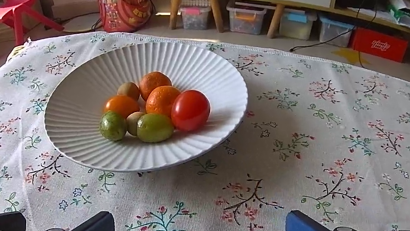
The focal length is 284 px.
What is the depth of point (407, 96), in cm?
34.4
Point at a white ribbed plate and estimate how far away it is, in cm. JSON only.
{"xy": [80, 132], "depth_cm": 25.4}
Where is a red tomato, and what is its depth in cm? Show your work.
Location: (190, 110)
Edge pixels: (184, 131), (196, 90)
Apparent size = sqrt((196 - 184)^2 + (131 - 90)^2) = 43 px
True size ≈ 3.8 cm
Distance from the camera = focal length * true size / apparent size = 284 * 3.8 / 43 = 25.1 cm
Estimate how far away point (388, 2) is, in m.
0.891
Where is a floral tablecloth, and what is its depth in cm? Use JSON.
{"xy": [335, 156], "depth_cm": 26.6}
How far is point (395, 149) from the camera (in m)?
0.270
